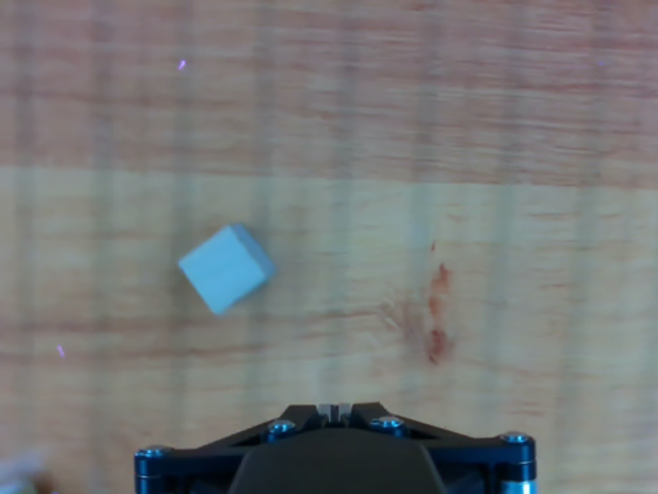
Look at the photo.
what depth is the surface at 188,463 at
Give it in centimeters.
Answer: 11.9 centimeters
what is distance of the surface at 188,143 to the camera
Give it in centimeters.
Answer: 31.1 centimeters
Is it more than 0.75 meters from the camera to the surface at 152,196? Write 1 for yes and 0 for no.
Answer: 0
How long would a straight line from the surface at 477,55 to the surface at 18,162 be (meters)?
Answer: 0.234 meters
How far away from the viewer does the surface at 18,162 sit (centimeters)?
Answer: 31.7 centimeters
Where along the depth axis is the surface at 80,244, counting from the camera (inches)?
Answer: 12.6 inches
